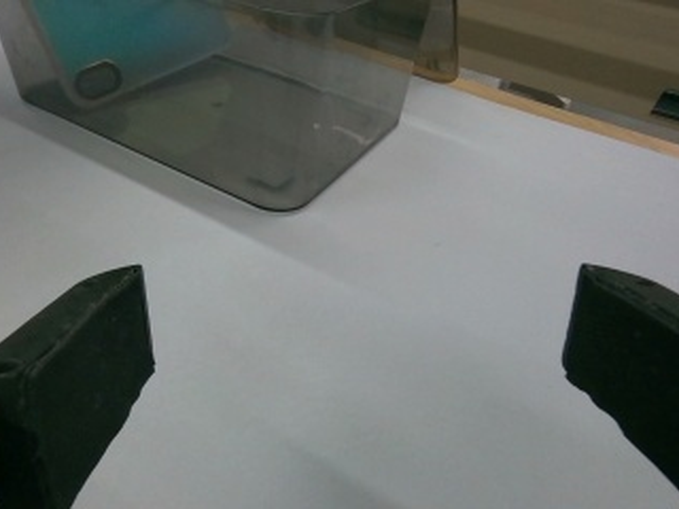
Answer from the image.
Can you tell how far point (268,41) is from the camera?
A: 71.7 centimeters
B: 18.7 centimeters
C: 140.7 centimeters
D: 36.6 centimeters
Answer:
B: 18.7 centimeters
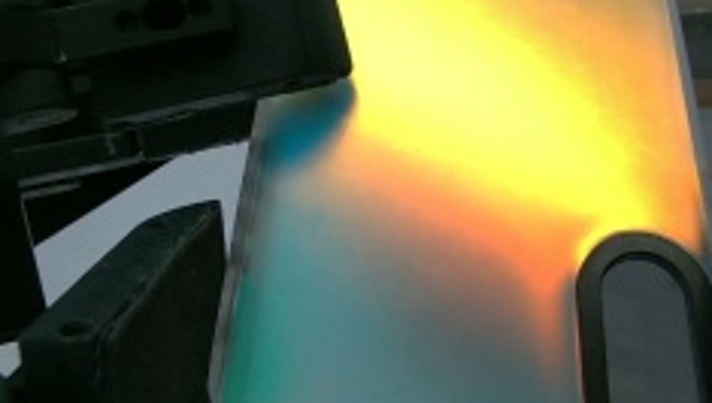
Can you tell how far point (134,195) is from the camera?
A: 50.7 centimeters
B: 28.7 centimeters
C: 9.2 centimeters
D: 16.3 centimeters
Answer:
A: 50.7 centimeters
